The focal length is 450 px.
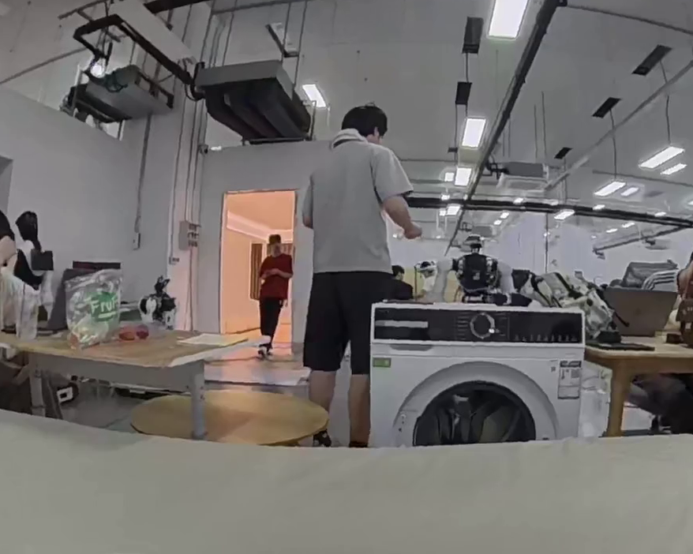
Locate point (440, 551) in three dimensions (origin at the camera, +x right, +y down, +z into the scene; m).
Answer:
(0.100, 0.315, 0.443)

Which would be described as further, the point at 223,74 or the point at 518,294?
the point at 223,74

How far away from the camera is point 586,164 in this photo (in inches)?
291.85

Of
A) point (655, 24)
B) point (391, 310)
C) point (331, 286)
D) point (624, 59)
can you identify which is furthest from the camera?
point (624, 59)

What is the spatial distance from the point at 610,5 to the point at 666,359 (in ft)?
20.87

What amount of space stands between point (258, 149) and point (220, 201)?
93.3 centimetres

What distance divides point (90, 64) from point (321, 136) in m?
3.90

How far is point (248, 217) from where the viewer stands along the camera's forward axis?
6658 mm

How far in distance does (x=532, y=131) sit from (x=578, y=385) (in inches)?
308.84

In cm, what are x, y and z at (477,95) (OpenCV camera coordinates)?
(217.0, -327.4, 735.2)

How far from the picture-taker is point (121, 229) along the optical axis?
580.5 centimetres

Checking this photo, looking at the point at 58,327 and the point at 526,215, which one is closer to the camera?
the point at 58,327

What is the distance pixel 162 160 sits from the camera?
5987 millimetres

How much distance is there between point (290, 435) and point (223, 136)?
610.6cm

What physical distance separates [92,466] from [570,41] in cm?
786.9

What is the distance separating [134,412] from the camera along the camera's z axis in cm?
159.4

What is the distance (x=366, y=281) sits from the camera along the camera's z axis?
2.03m

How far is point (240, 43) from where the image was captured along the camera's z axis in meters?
6.40

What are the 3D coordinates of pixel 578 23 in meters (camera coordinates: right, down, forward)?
(3.273, -4.023, 5.581)

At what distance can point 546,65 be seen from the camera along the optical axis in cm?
680.1

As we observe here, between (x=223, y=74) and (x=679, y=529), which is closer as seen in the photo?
(x=679, y=529)

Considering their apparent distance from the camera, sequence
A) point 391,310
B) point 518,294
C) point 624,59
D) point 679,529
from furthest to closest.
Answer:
point 624,59 > point 518,294 > point 391,310 > point 679,529

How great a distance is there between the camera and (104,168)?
5534 millimetres
